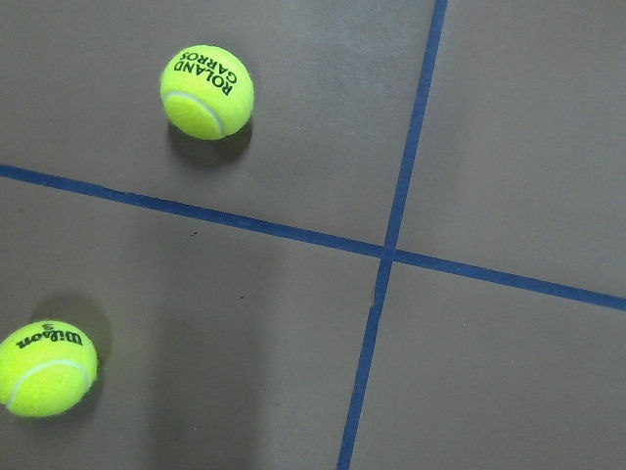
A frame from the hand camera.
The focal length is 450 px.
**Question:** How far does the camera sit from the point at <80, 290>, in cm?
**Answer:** 36.9 cm.

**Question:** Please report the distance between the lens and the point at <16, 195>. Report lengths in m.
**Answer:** 0.371 m.

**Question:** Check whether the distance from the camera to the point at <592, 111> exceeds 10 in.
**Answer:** Yes.

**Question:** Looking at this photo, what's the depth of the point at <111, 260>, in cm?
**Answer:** 37.0 cm.

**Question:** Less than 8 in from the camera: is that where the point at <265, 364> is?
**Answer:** No.

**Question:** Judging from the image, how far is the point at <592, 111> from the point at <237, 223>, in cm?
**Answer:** 31.0 cm.

